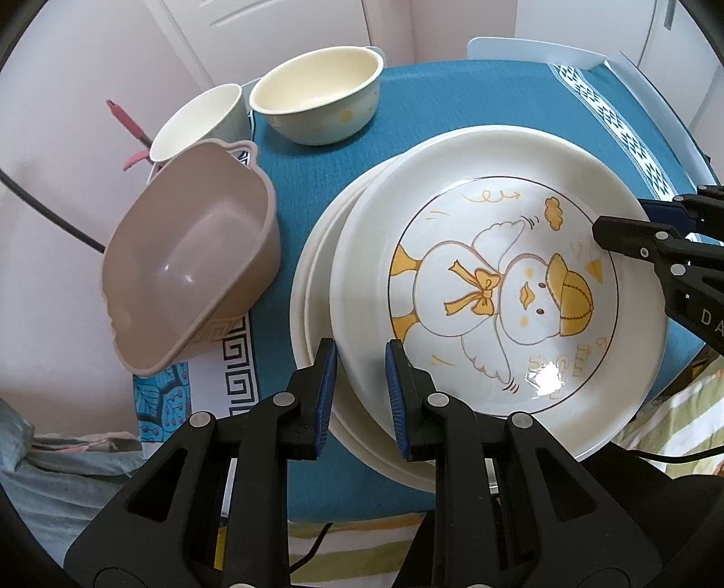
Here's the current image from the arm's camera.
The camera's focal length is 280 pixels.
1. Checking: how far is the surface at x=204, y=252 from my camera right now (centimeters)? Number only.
23.2
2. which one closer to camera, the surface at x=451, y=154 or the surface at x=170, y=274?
surface at x=451, y=154
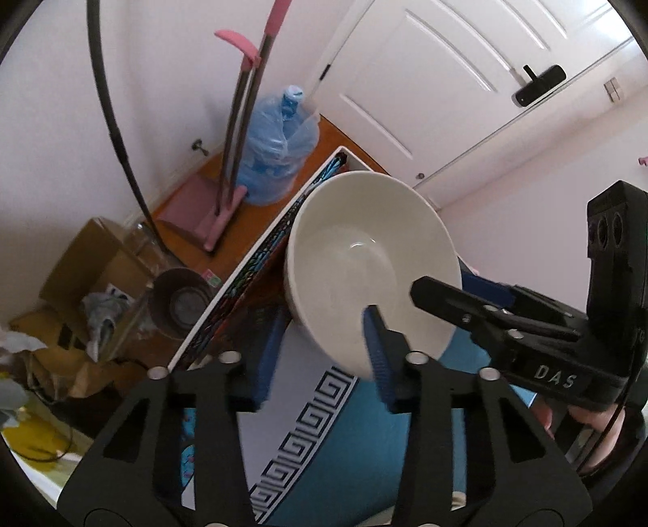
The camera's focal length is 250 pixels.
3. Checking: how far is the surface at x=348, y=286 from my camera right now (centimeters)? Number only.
15.8
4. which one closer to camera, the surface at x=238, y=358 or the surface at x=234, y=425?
surface at x=234, y=425
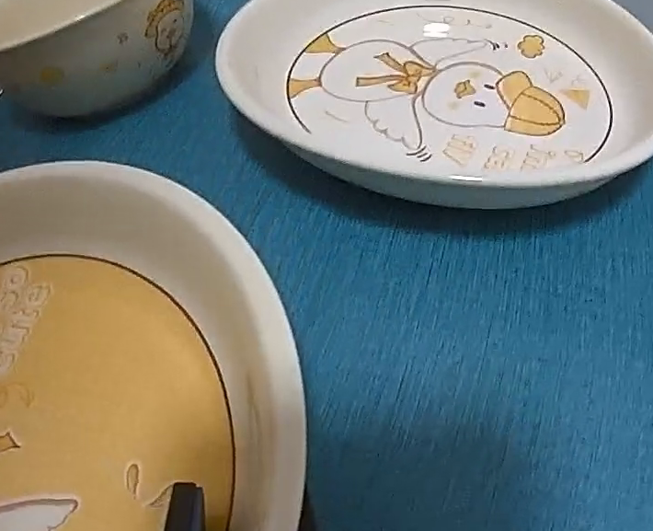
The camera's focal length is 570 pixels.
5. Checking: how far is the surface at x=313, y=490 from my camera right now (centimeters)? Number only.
12.5
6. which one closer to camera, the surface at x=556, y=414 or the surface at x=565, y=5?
surface at x=556, y=414
